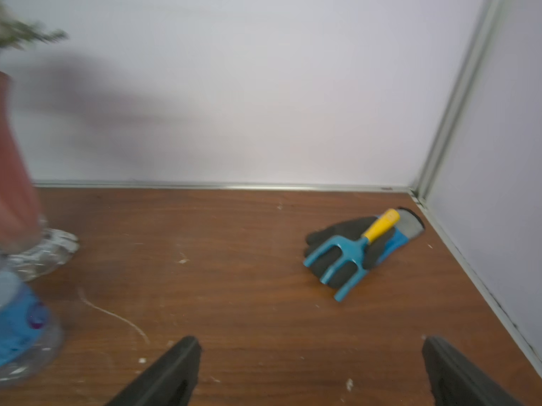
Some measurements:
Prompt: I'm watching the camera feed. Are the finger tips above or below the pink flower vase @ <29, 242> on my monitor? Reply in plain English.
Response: The finger tips appear below the pink flower vase @ <29, 242> in the photo.

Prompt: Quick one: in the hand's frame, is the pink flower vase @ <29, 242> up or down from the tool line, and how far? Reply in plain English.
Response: The gripper should go 87 mm down.

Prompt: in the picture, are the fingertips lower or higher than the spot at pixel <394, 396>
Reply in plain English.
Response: In the picture, the fingertips appear higher than the spot at pixel <394, 396>.

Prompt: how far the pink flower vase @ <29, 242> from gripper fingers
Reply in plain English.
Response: That's about 434 mm.

